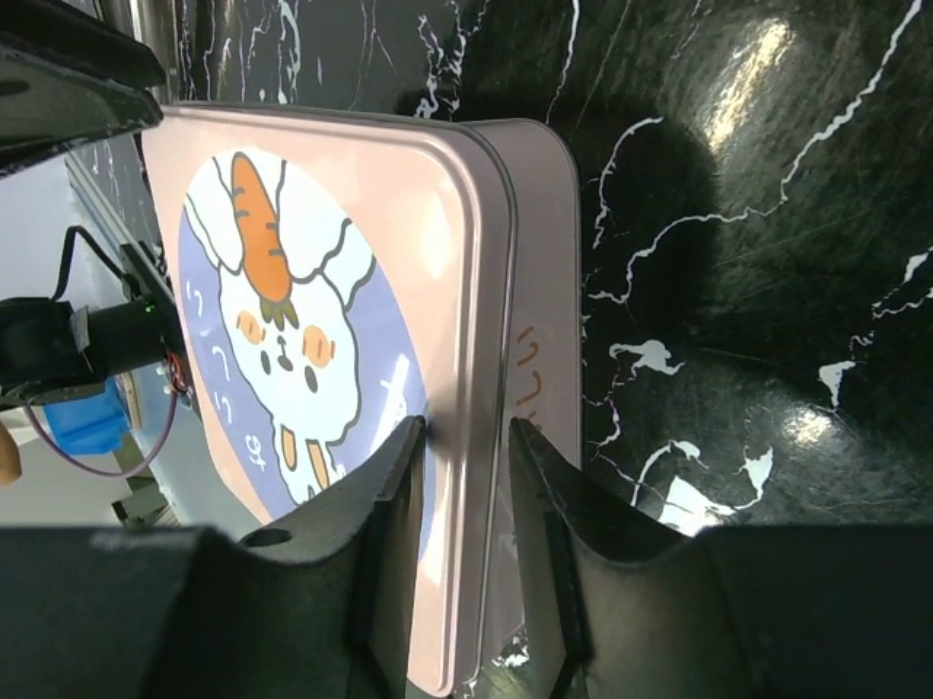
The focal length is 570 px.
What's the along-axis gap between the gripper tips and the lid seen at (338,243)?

Approximately 4.2 centimeters

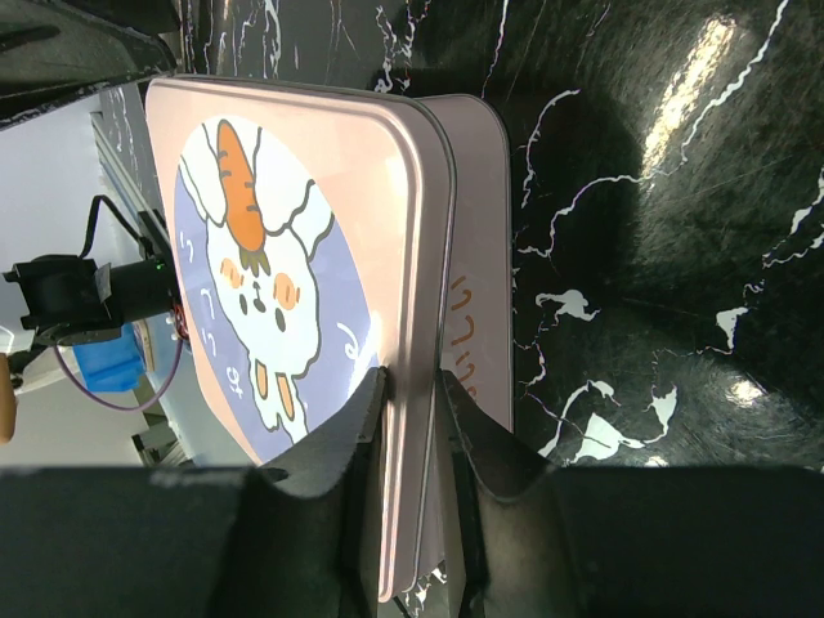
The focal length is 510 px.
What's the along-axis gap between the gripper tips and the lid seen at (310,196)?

Approximately 4.4 centimeters

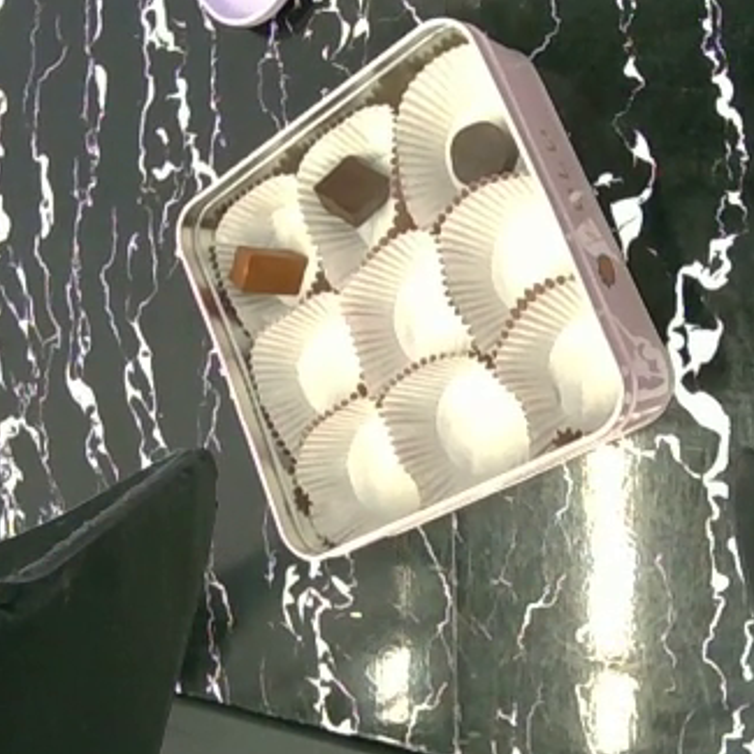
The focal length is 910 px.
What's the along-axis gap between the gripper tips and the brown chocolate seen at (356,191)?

Approximately 25.4 centimeters

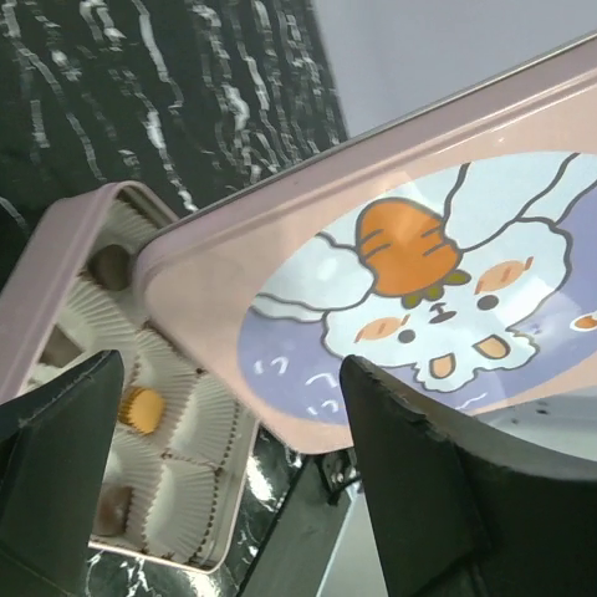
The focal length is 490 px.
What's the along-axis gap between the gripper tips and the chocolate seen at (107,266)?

Approximately 11.6 centimeters

